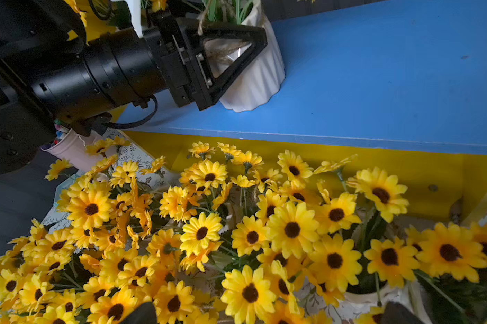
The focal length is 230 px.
Comparing the white ribbed pot @ [256, 85] and the sunflower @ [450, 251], the object at the greater distance from the gripper's fingertips is the white ribbed pot.
Left/right direction to push the blue board @ [402, 70] to the white ribbed pot @ [256, 85]: left.
The answer for where the sunflower is vertically in the image relative to the blue board @ [402, 70] is down.
